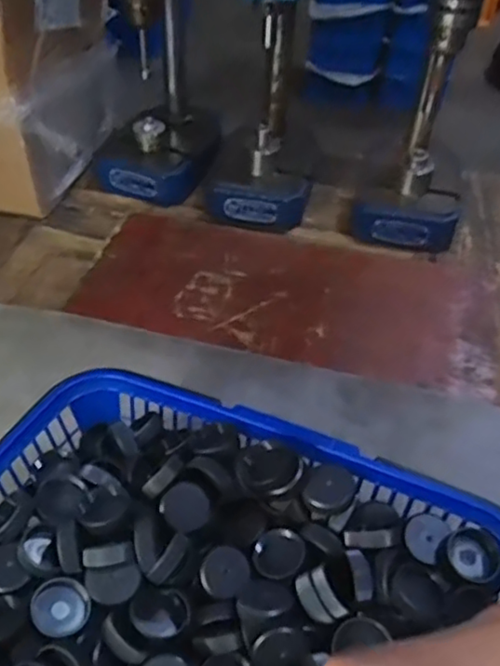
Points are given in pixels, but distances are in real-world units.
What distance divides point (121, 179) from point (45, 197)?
10.1 centimetres

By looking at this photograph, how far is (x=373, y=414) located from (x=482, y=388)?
4.55 inches

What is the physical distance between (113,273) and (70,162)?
0.20 metres

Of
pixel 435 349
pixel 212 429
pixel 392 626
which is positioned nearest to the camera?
pixel 392 626

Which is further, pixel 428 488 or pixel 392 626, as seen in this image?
pixel 428 488

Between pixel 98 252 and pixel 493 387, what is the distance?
1.462ft

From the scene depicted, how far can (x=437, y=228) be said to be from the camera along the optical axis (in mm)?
761

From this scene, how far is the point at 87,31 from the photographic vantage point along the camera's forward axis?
2.763 feet

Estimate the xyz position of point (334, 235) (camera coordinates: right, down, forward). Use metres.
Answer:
(0.102, -0.114, 0.795)

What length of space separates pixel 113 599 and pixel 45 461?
113mm

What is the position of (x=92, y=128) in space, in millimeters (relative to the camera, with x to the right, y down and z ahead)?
(-212, -269, 892)

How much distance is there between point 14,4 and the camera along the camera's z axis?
0.67 m

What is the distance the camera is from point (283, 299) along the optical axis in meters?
0.69

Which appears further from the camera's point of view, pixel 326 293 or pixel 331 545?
pixel 326 293

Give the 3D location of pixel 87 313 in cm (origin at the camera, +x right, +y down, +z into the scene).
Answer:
(-16.9, -1.9, 66.4)

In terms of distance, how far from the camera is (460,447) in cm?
55.4

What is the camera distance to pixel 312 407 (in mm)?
569

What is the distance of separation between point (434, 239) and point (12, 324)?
0.48 m

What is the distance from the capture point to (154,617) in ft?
1.22

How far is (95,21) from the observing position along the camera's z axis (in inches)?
33.61

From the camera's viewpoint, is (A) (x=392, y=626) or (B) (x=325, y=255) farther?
(B) (x=325, y=255)

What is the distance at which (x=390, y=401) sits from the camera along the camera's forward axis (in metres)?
0.58

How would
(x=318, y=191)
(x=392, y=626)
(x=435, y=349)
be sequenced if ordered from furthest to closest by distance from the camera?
1. (x=318, y=191)
2. (x=435, y=349)
3. (x=392, y=626)
